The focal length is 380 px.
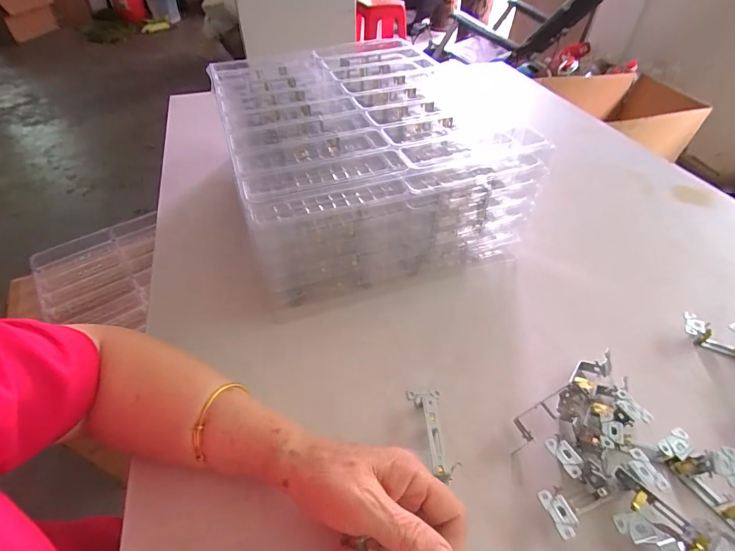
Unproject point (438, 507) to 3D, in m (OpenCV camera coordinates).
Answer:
(0.047, 0.155, 0.252)

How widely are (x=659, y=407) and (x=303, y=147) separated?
18.88 inches

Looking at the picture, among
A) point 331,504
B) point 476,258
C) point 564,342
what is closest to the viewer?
point 331,504

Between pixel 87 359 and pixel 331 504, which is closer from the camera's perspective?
pixel 331 504

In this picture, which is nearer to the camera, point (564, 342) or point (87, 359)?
point (87, 359)

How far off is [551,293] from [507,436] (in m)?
0.207

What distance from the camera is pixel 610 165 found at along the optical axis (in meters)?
0.748

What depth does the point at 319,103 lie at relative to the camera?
0.521 m

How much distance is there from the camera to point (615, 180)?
698 mm

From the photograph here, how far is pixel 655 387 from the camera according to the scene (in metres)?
0.404

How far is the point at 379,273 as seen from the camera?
461mm

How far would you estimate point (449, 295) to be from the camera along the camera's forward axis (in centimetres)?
47.0

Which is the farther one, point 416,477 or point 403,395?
point 403,395

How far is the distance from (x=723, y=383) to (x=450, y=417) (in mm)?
299

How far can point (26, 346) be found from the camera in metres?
0.256

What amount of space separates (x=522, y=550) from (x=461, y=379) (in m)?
0.147

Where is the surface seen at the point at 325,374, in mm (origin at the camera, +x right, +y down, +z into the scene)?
(-45, 106, 403)

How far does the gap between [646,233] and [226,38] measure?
7.745 ft

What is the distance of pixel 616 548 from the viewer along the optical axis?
30.0 cm

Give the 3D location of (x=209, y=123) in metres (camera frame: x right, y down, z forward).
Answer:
(-0.334, -0.322, 0.799)

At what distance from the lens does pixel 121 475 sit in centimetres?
86.6

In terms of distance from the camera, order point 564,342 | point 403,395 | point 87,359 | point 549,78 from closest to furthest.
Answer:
point 87,359
point 403,395
point 564,342
point 549,78

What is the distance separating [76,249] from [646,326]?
1.127 m
